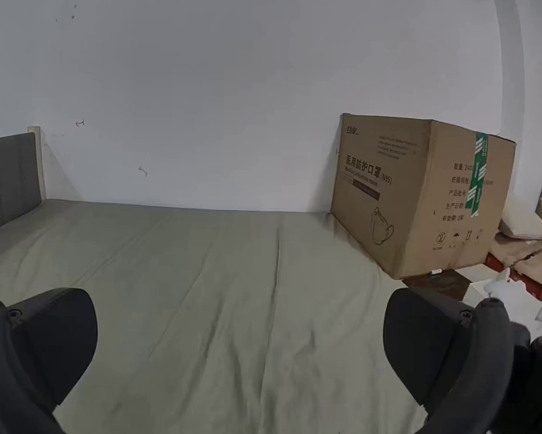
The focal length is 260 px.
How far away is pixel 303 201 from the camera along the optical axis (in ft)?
4.194

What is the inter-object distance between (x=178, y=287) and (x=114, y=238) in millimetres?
357

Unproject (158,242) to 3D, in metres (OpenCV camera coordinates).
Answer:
(-0.380, 0.098, 0.828)

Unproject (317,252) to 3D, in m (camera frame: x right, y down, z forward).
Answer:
(0.165, 0.128, 0.904)

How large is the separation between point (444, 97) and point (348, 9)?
742 mm

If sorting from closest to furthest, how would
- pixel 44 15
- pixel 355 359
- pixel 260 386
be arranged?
1. pixel 260 386
2. pixel 355 359
3. pixel 44 15

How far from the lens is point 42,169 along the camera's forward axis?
3.121 ft

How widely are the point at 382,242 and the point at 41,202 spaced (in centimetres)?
154.2

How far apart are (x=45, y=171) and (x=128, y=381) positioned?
120.2cm

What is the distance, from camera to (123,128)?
3.227 ft

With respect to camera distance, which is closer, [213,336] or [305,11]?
[213,336]

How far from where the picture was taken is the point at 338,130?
1.171m

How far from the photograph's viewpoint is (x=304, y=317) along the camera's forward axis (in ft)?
1.961

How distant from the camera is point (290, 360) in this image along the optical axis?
47.2cm

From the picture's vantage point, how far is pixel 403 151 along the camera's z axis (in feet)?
2.429

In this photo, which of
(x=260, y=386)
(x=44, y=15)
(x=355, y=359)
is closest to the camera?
(x=260, y=386)

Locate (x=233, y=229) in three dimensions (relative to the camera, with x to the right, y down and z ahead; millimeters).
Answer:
(-146, 50, 1019)

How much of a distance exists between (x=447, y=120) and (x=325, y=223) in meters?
0.976

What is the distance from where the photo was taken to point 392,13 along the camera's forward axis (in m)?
0.947

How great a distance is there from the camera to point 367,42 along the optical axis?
3.299 feet

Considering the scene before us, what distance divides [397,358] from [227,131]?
3.664 feet

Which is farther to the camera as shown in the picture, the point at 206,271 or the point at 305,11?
the point at 305,11

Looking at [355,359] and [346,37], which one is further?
[346,37]
